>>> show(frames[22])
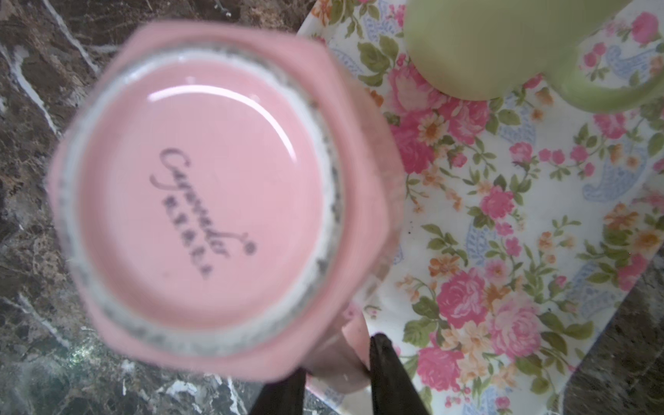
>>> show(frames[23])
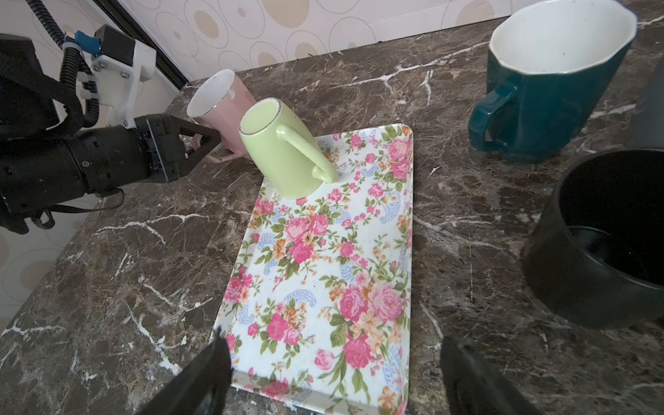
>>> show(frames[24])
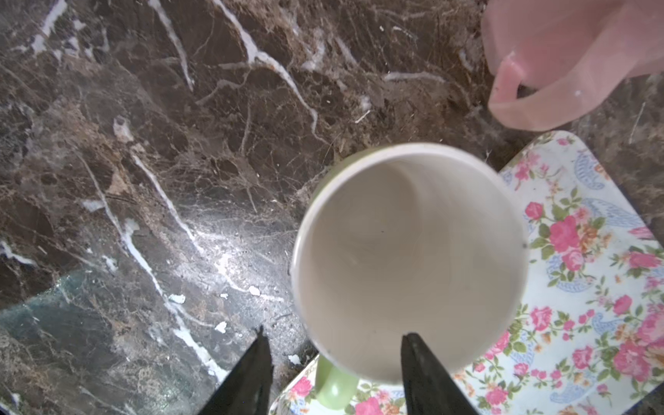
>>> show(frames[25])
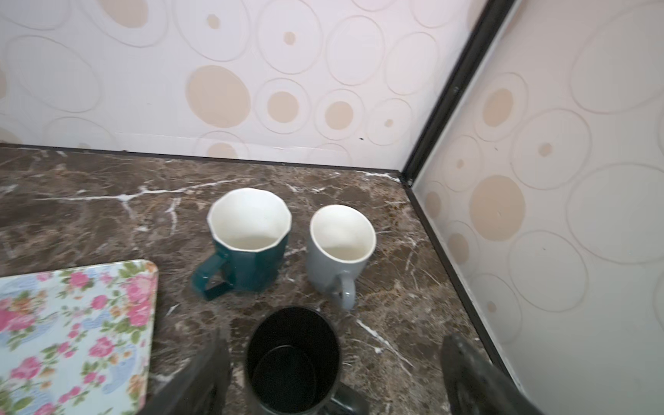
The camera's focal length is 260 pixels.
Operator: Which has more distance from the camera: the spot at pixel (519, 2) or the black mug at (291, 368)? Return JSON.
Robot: {"estimate": "spot at pixel (519, 2)"}
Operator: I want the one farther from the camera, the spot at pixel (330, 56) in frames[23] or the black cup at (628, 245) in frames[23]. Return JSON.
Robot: {"estimate": "spot at pixel (330, 56) in frames[23]"}
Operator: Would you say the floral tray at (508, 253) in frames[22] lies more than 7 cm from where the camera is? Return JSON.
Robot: {"estimate": true}
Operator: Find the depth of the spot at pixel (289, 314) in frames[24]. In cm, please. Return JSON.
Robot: {"estimate_cm": 20.5}
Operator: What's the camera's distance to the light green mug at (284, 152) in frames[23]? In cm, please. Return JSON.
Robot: {"estimate_cm": 29.6}
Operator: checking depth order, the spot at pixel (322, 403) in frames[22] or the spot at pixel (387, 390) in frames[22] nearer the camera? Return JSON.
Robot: {"estimate": "spot at pixel (387, 390) in frames[22]"}
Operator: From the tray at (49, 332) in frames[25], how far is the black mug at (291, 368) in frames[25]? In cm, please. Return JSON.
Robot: {"estimate_cm": 24.5}
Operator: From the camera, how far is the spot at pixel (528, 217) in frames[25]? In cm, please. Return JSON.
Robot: {"estimate_cm": 37.9}
